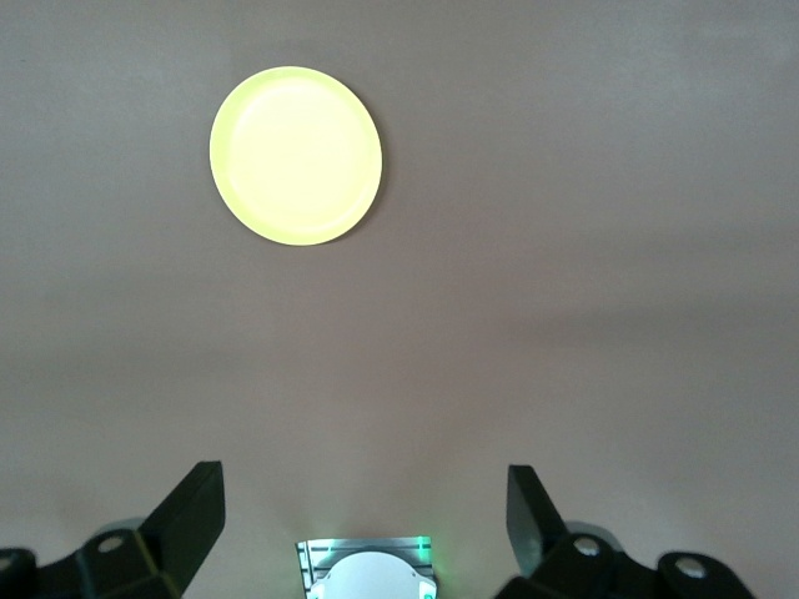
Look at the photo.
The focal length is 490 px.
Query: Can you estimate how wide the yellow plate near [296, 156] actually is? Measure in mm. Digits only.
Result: 187
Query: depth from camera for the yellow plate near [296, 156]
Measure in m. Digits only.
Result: 0.530
